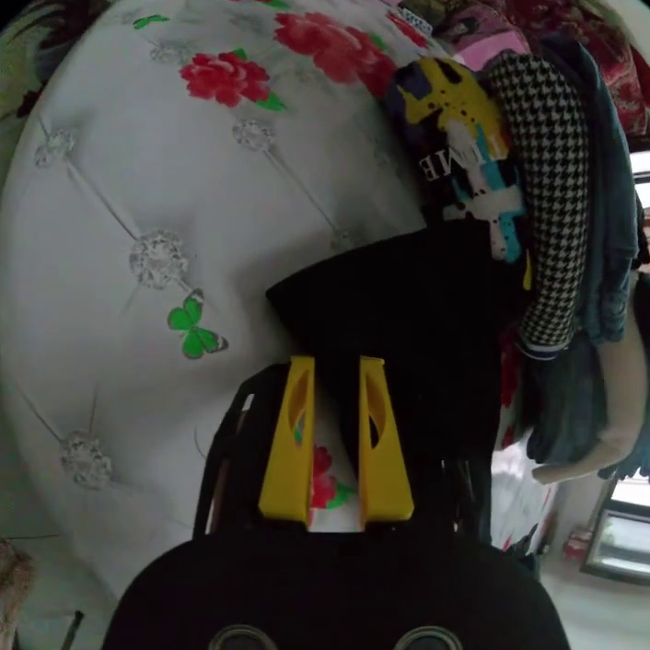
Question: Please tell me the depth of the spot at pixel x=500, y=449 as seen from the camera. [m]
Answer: 0.394 m

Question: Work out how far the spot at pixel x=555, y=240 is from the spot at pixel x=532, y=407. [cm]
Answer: 41.6 cm

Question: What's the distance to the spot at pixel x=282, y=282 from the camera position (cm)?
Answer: 18.1 cm

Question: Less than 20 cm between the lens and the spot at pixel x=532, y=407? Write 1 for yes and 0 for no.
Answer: 0

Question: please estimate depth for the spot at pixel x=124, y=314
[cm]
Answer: 12.6 cm

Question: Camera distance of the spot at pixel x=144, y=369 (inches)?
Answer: 5.1 in

